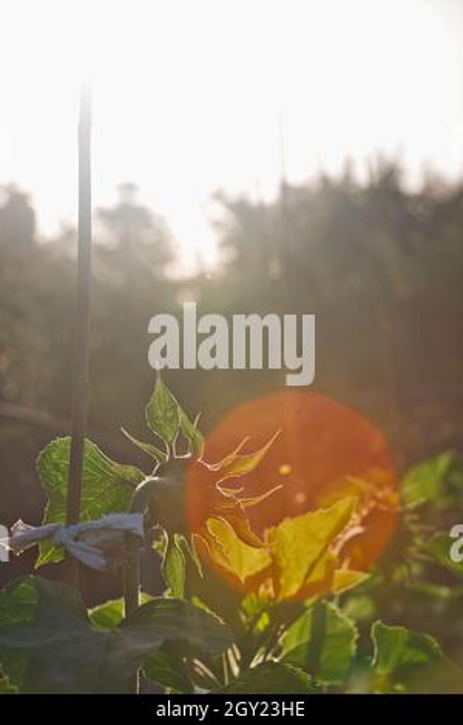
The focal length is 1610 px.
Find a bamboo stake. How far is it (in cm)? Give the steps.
Location: (81, 306)
Opposite edges: (76, 574), (85, 88)
Size in pixels = √((85 - 76)² + (574 - 88)²) = 486 px
Physical size ≈ 67.8 cm
Depth = focal length · physical size / size in pixels = 1610 · 67.8 / 486 = 224.6 cm
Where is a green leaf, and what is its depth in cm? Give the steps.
Location: (94, 488)
Opposite edges: (36, 563), (114, 461)
Size in pixels = √((114 - 36)² + (563 - 461)²) = 128 px
Physical size ≈ 18.6 cm
Depth = focal length · physical size / size in pixels = 1610 · 18.6 / 128 = 234.0 cm
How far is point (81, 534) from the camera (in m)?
1.973
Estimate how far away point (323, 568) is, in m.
2.402
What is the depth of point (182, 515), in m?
2.058
